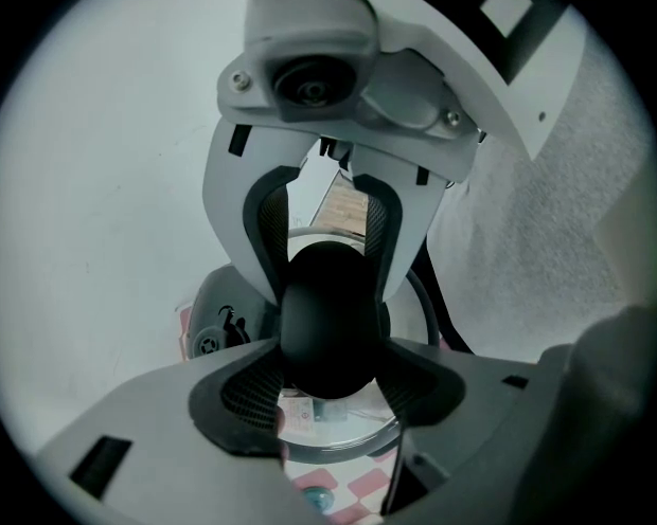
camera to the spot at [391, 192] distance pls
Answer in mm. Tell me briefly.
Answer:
76mm from the camera.
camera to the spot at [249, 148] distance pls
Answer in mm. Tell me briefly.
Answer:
58mm from the camera.
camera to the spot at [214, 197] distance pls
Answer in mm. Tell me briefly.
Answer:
70mm from the camera.
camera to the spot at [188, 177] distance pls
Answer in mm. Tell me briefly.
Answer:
265mm from the camera.
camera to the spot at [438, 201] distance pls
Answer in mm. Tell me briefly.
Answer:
78mm from the camera.
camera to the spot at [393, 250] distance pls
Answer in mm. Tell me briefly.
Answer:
97mm from the camera.
